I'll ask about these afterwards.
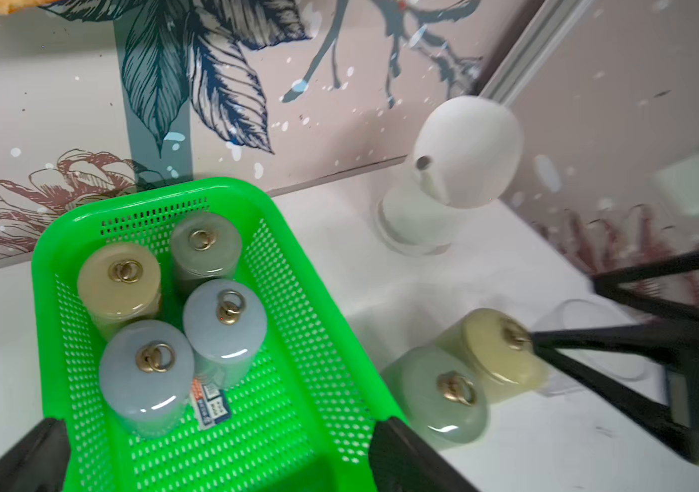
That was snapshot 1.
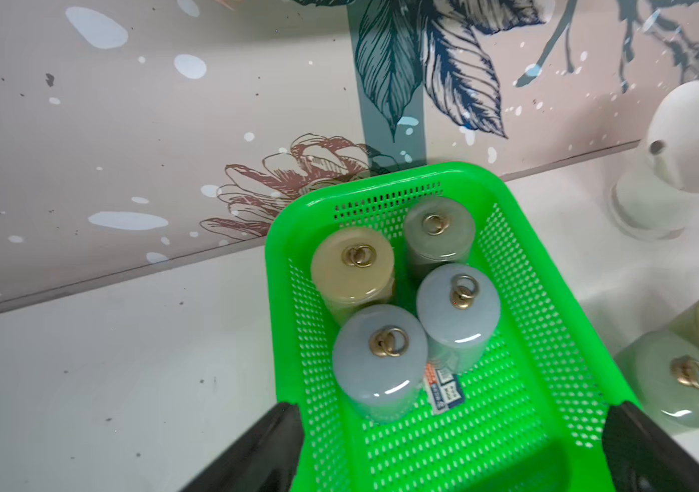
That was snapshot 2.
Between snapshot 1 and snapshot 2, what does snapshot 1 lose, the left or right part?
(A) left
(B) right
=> A
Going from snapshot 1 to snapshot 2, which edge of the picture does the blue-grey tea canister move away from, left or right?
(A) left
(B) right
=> A
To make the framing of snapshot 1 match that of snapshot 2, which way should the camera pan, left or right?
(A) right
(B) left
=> B
